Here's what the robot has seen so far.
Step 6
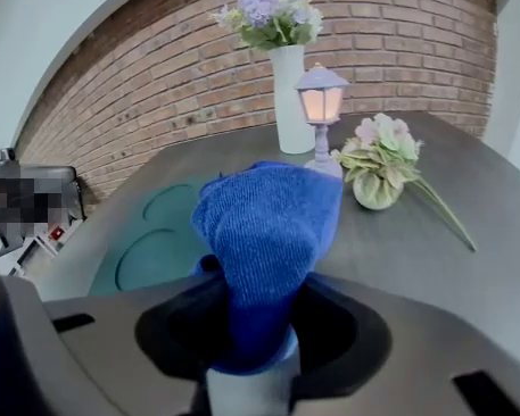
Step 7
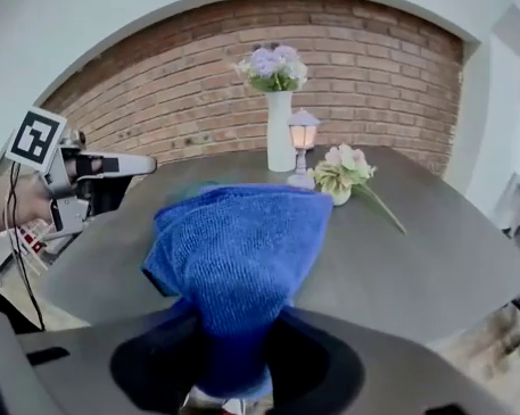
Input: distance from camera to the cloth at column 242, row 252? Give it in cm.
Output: 8.9 cm
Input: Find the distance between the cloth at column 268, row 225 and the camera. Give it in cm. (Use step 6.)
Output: 8.6 cm
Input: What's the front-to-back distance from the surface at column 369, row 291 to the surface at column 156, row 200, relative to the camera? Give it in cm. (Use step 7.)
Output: 27.3 cm
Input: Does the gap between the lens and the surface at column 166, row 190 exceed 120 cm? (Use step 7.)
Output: no
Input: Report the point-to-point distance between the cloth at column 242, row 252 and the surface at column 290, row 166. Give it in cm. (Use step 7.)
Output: 49.9 cm
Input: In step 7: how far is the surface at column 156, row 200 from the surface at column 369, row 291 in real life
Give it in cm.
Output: 56.2 cm
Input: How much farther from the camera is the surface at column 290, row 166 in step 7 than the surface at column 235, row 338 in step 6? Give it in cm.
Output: 46.4 cm
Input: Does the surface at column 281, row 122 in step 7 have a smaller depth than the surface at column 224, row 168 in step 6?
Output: no
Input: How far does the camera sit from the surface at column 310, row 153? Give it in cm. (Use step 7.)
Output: 68.9 cm
